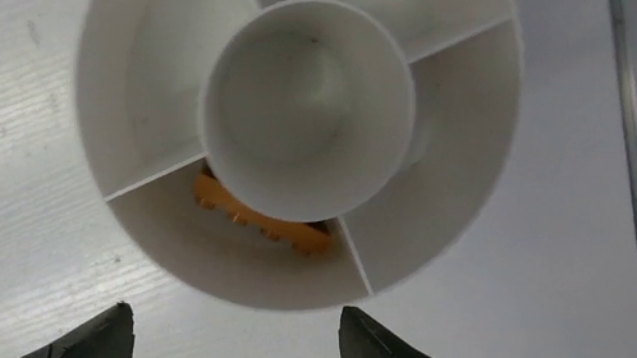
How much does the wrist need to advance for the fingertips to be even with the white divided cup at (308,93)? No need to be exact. That'd be 5 in.
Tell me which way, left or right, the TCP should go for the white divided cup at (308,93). Should be right.
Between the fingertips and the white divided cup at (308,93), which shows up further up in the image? In the image, the white divided cup at (308,93) appears further up.
